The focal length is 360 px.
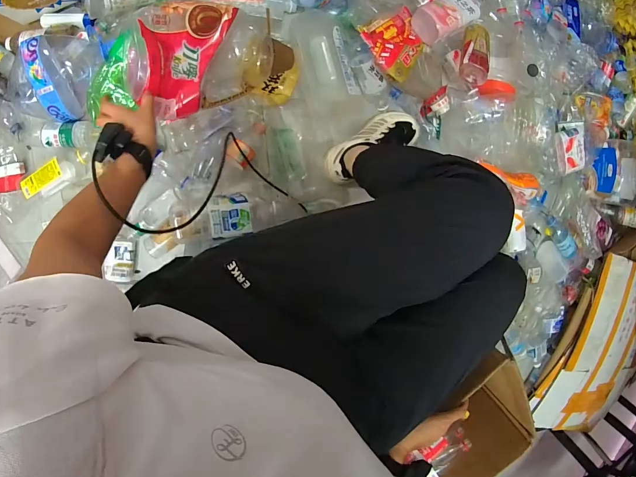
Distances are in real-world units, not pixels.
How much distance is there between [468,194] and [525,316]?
792 mm

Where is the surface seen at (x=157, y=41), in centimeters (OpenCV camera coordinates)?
(-26.6, -34.2, 50.7)

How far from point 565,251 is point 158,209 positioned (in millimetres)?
1144

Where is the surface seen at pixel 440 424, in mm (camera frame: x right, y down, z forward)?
(206, 291, 486)

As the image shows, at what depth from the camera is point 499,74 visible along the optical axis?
0.728 meters

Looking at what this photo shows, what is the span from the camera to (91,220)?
0.322 metres

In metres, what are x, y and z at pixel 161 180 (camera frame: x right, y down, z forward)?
(-0.335, -0.123, 0.714)

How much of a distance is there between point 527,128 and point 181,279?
2.589ft

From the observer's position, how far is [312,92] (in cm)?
70.7

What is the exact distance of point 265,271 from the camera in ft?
1.181

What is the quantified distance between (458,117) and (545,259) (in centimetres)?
56.5

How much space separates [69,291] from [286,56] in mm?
627

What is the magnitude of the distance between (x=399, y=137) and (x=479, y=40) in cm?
30.5

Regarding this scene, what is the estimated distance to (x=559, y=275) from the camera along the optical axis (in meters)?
0.947

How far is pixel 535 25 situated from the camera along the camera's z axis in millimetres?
744

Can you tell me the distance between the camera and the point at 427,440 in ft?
1.599

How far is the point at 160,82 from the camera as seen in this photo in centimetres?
52.7

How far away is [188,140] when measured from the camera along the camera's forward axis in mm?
706
